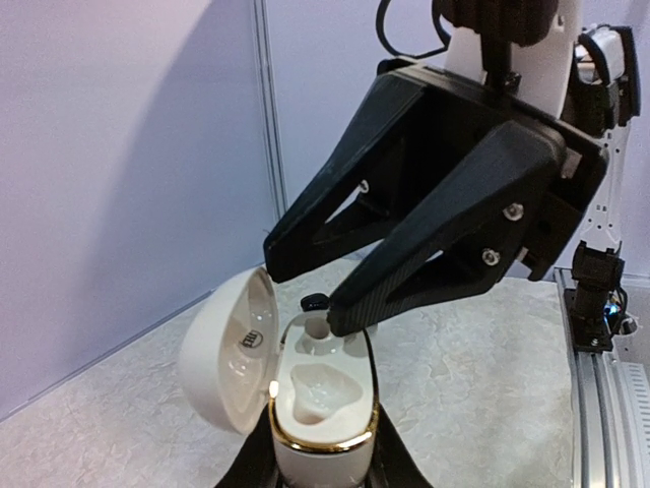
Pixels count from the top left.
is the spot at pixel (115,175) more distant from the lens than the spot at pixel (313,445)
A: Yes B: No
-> A
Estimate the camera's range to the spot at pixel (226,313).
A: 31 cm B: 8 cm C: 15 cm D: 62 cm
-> B
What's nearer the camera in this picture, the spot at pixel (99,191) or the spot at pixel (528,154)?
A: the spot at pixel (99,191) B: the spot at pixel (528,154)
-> B
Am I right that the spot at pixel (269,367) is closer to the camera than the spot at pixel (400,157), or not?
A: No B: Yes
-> B
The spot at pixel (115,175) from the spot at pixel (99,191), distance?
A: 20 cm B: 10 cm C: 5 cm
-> C
